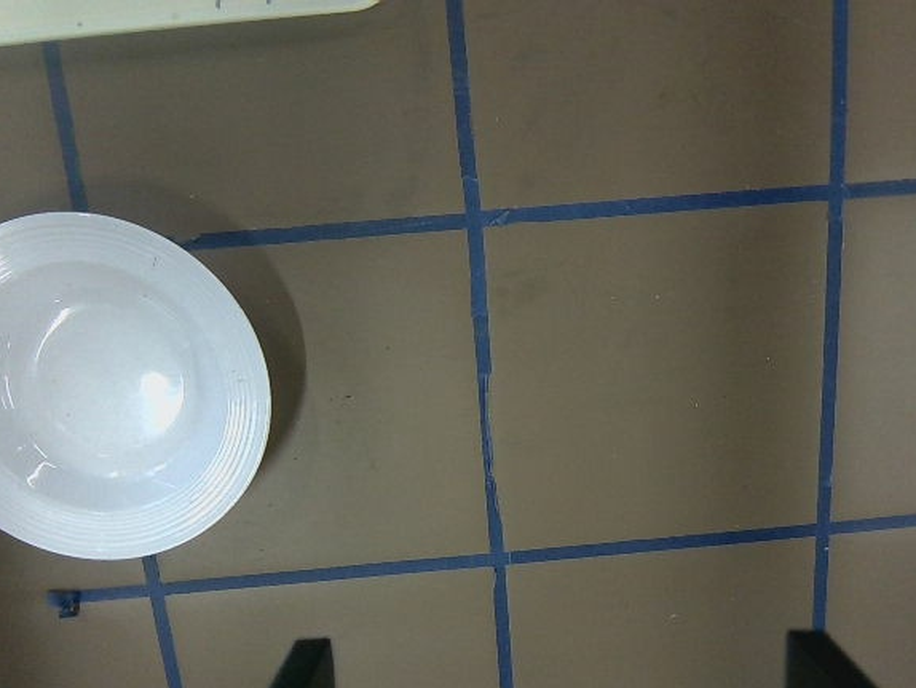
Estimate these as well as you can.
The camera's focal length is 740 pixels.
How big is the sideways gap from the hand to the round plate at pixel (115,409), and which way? Seen from the wrist camera, the round plate is offset from the fingertips by 26.5 cm left.
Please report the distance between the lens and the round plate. The camera is separated from the round plate by 48.7 cm.
